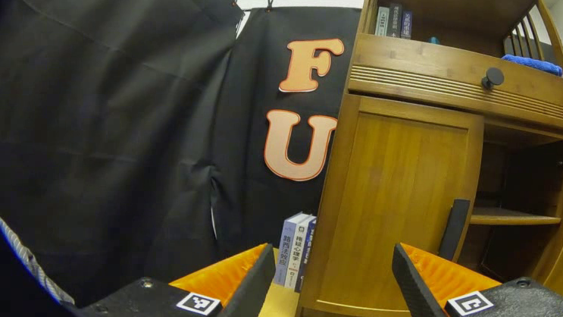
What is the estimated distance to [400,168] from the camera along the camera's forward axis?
383mm

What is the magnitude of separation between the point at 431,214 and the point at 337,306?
0.296m

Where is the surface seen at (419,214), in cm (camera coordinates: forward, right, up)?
(36.9, 23.5, -12.0)

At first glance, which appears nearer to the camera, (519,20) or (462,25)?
(519,20)

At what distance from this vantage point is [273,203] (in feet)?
3.468

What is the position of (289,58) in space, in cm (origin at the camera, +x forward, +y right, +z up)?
(103.1, 1.9, 51.6)

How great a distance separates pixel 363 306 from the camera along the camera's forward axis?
15.84 inches

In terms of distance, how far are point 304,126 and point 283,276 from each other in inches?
25.63

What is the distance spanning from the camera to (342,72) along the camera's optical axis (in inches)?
36.37

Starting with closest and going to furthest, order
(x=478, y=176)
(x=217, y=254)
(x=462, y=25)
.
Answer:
(x=478, y=176) < (x=462, y=25) < (x=217, y=254)

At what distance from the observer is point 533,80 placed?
0.900ft

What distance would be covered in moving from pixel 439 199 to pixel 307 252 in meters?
0.392

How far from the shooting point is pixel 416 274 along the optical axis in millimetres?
101

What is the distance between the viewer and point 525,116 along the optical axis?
0.286m

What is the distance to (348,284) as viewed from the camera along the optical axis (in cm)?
41.2

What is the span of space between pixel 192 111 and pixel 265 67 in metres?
0.414

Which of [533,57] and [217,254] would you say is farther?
[217,254]

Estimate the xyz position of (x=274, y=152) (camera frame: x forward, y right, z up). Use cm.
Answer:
(104.0, -3.0, 3.0)

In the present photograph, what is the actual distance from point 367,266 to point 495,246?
1.796ft

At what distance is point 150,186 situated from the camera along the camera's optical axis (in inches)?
33.02

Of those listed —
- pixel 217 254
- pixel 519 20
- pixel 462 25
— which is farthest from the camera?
pixel 217 254

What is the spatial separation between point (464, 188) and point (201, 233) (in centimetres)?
102.9

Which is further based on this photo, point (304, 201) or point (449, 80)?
point (304, 201)
